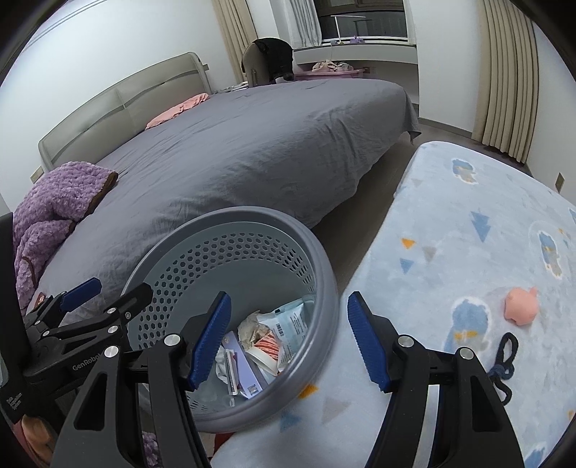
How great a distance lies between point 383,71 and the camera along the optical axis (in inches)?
67.20

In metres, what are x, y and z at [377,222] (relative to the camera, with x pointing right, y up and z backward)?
(0.367, 0.097, -0.868)

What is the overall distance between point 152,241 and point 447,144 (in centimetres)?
60.8

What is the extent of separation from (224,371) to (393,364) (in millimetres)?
361

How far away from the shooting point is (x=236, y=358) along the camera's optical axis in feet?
1.166

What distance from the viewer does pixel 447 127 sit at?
1347 mm

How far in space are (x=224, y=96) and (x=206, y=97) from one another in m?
0.386

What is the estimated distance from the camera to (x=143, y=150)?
790mm

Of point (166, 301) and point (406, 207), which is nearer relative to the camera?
point (406, 207)

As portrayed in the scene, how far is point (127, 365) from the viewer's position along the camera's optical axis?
6.0 cm

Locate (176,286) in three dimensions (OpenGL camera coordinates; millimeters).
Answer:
(-175, -63, -307)

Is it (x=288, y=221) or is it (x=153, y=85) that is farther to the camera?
(x=153, y=85)

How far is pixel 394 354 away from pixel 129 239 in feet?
1.296

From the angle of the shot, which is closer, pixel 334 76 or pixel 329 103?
pixel 329 103

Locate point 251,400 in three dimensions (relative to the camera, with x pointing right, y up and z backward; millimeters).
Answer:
(-27, -108, -125)

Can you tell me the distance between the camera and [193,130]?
26.92 inches

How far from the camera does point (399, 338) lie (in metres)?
0.074

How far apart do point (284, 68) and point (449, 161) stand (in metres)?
1.893

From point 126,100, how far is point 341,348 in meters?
2.421

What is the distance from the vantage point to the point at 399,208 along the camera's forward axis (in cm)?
25.0

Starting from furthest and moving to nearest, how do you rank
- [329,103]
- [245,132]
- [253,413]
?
[329,103], [245,132], [253,413]

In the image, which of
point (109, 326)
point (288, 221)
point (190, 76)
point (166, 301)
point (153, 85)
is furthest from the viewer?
point (190, 76)

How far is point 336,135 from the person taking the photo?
21.27 inches
